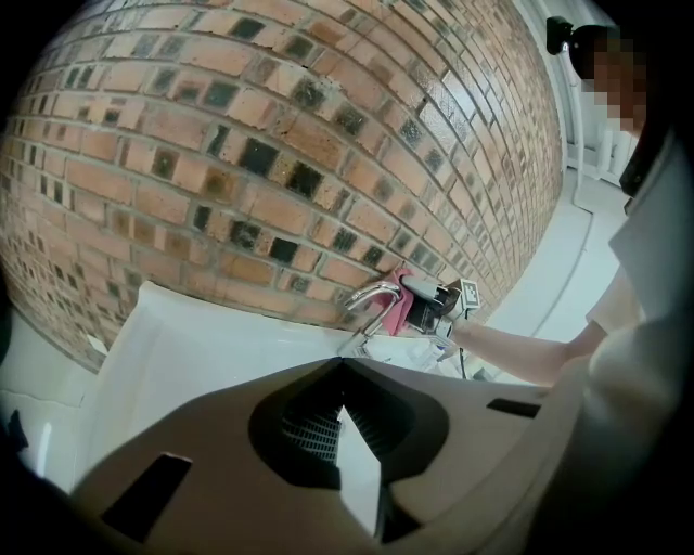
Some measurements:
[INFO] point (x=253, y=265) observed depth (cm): 27.8
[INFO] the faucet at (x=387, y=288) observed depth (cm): 29.7
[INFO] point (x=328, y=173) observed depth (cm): 23.8
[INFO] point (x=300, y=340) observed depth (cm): 38.0
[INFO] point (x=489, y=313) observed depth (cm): 106.5
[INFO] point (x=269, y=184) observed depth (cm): 21.9
